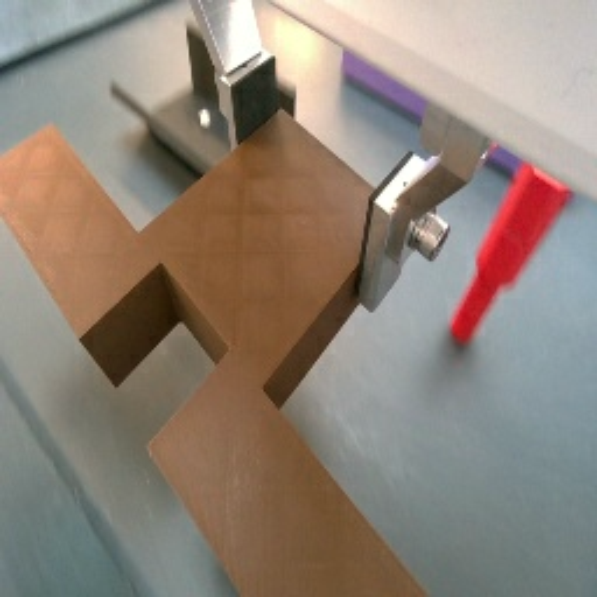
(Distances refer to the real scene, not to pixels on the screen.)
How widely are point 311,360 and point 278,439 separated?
0.03m

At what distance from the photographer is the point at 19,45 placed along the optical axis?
0.35 metres

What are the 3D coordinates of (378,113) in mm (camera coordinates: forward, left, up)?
(357, -86, 137)

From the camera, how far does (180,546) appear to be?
0.563 feet

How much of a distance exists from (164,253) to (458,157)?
9.4 cm

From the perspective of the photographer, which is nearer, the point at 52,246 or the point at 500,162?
the point at 52,246

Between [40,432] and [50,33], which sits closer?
[40,432]

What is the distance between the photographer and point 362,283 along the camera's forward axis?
0.13m

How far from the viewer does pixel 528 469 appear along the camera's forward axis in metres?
0.20

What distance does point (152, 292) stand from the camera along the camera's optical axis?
5.07 inches

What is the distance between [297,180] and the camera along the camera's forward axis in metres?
0.14

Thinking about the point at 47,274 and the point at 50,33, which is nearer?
the point at 47,274

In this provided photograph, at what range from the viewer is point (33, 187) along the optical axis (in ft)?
0.45

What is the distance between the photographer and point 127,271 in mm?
123

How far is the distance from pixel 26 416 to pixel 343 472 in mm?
173

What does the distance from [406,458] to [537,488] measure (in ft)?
0.23

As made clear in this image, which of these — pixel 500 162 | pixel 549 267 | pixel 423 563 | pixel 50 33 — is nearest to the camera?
pixel 423 563

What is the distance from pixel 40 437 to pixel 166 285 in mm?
121

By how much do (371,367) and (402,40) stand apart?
171 millimetres

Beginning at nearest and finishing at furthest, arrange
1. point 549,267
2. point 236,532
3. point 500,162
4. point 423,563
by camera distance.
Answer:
point 236,532, point 423,563, point 549,267, point 500,162

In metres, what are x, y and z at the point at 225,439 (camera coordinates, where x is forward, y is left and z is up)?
(0.101, 0.019, -0.030)

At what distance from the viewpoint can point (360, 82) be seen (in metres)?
0.37

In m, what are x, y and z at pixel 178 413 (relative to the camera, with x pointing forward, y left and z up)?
(0.103, 0.032, -0.025)
